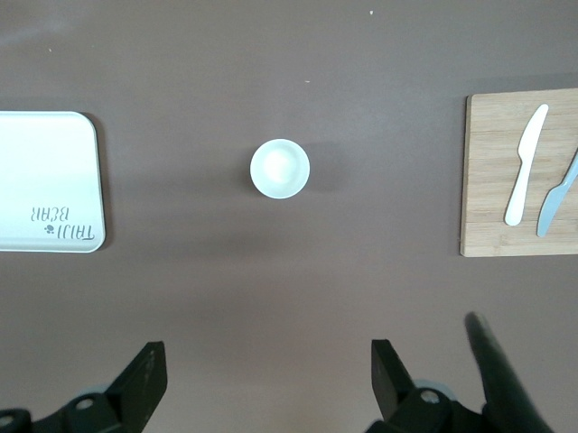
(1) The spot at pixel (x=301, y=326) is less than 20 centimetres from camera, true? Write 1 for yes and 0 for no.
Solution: 0
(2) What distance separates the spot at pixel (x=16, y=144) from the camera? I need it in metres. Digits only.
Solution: 0.535
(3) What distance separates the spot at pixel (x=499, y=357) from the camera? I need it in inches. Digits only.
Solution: 5.8
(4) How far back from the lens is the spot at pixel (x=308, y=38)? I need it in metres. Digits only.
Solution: 0.491
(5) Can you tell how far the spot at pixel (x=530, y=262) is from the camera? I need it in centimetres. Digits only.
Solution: 53.9
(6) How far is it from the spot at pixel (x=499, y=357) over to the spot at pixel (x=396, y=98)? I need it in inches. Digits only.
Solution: 16.9
